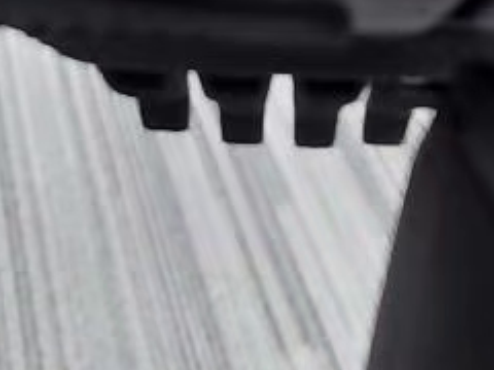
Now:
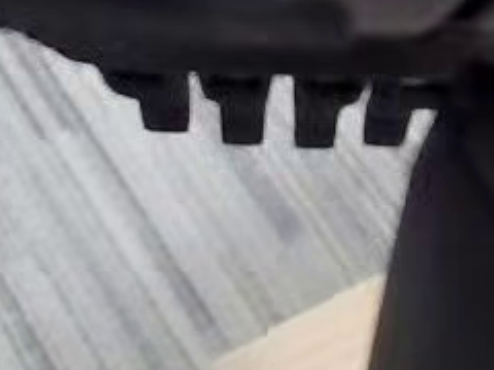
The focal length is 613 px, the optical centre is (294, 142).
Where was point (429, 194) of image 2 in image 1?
on the gripper
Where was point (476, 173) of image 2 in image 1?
on the gripper
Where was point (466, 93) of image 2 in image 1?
on the gripper
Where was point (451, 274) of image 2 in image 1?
on the gripper
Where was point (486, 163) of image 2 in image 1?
on the gripper
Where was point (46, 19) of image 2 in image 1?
on the gripper
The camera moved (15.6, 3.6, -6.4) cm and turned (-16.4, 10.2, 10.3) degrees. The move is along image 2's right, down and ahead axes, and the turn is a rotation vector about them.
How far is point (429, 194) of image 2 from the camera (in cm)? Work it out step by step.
In image 1: it moves with the camera, so can't triangulate
Estimated depth ≈ 7.6 cm
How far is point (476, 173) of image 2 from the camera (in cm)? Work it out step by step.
In image 1: it moves with the camera, so can't triangulate
Estimated depth ≈ 6.5 cm
